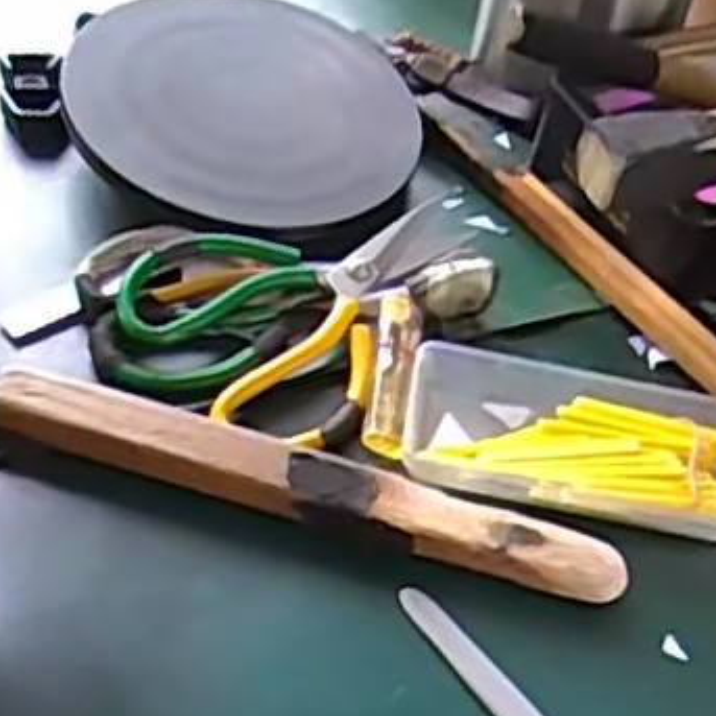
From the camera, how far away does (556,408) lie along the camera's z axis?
579 millimetres

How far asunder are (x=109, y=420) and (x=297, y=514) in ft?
0.298

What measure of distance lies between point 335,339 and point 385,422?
5.2 cm

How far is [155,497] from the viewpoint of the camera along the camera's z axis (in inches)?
20.79

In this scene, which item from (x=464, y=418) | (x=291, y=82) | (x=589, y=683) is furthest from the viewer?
(x=291, y=82)

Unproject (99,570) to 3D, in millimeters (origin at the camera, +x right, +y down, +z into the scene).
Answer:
(-106, 88, 491)

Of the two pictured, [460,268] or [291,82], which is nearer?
[460,268]

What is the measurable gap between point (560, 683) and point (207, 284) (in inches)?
10.10

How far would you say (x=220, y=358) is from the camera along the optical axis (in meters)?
0.581

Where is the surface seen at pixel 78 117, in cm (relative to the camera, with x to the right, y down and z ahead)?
(-15.1, -12.8, 66.3)

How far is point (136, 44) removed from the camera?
692 mm

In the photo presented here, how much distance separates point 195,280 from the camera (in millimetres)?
608

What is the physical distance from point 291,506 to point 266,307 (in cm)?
12.2

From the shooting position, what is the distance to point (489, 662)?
19.51 inches

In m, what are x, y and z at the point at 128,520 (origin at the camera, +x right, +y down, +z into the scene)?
(-0.100, 0.071, 0.520)

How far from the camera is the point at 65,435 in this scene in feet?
1.722

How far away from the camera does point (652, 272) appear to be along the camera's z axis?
665 mm

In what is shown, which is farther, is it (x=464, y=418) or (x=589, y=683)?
(x=464, y=418)

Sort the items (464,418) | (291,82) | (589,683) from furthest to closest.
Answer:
(291,82) → (464,418) → (589,683)

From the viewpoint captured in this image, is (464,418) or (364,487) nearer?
(364,487)

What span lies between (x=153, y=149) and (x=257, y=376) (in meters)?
0.156

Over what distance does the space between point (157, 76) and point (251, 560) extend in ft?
1.002

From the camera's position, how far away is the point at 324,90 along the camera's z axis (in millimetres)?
707
